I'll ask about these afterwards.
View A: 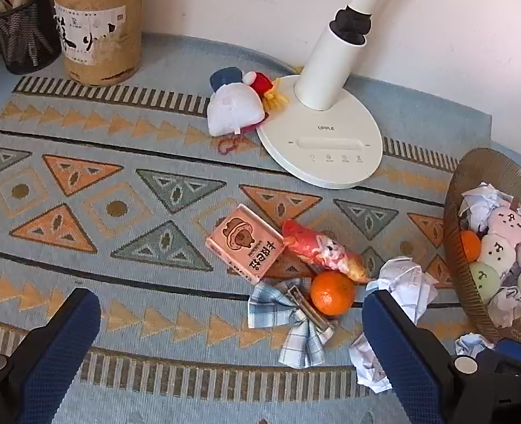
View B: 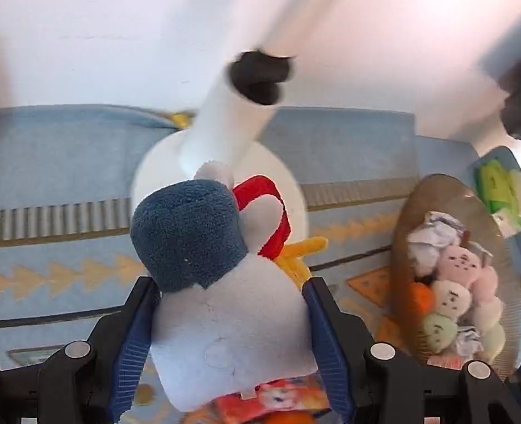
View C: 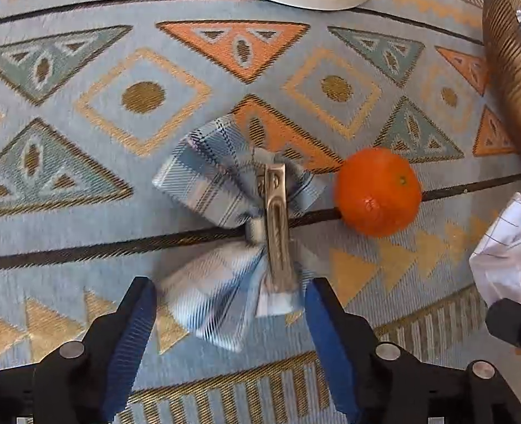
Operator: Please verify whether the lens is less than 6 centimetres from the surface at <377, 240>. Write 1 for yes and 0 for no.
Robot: 0
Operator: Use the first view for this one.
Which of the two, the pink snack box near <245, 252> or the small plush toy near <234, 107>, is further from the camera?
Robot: Of the pink snack box near <245, 252> and the small plush toy near <234, 107>, the one farther from the camera is the small plush toy.
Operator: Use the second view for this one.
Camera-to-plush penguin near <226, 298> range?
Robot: The photo places the plush penguin near <226, 298> at a depth of 10.0 centimetres.
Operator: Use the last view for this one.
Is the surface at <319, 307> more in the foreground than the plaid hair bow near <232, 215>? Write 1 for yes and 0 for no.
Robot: 1
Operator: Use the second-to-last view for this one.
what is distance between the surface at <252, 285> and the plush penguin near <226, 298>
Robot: The real-world distance between the surface at <252, 285> and the plush penguin near <226, 298> is approximately 0.9 centimetres.
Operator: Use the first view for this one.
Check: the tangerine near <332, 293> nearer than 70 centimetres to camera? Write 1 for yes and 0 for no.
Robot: 1
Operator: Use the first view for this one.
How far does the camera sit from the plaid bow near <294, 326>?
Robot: The depth at the plaid bow near <294, 326> is 27.6 centimetres.
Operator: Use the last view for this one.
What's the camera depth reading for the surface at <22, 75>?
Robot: The surface at <22, 75> has a depth from the camera of 12.2 centimetres.
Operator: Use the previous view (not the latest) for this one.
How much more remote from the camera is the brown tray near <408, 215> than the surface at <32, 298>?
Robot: The depth offset of the brown tray near <408, 215> relative to the surface at <32, 298> is 11.0 centimetres.
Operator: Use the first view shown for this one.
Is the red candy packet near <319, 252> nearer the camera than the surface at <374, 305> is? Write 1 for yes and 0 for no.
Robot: 0
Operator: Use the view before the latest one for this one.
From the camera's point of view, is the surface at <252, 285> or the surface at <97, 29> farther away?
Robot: Of the surface at <97, 29> and the surface at <252, 285>, the one farther from the camera is the surface at <97, 29>.
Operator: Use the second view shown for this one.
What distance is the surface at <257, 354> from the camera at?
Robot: The surface at <257, 354> has a depth from the camera of 10.1 centimetres.
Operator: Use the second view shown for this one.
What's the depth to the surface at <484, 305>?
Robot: Seen from the camera, the surface at <484, 305> lies at a depth of 32.0 centimetres.
